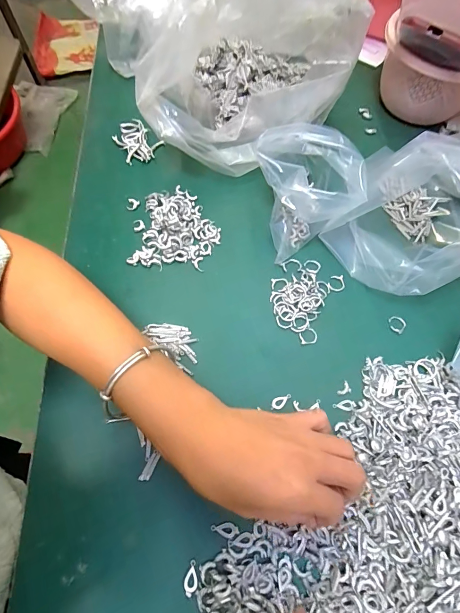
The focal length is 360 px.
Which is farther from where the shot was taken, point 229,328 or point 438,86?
point 438,86

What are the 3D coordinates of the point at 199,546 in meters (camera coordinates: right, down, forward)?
(-0.023, 0.180, 0.268)

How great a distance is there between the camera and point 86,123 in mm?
444

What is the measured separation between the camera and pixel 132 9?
0.436 metres

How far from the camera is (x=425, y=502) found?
268 millimetres

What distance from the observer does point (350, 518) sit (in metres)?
0.278

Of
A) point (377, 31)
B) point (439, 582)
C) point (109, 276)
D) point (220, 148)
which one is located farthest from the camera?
point (377, 31)

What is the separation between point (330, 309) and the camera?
35.9cm

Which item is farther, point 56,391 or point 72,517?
point 56,391

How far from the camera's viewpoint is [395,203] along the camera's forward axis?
41.7 centimetres

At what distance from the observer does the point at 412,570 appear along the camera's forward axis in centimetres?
25.6

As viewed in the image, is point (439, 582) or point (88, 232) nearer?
point (439, 582)

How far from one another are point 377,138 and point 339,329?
28.5cm

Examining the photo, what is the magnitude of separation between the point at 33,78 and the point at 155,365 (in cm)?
167.1

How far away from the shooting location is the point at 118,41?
0.463 meters

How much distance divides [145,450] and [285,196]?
0.834 ft

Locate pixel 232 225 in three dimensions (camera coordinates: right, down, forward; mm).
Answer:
(2, -89, 394)

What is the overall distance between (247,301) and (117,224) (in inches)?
6.52

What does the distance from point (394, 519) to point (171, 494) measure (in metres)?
0.172

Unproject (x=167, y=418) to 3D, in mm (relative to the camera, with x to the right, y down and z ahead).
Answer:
(-39, 71, 224)

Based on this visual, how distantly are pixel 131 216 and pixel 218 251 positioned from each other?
0.105 m

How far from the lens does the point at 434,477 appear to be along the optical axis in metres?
0.276

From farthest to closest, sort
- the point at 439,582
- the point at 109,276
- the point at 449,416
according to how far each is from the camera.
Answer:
the point at 109,276 → the point at 449,416 → the point at 439,582
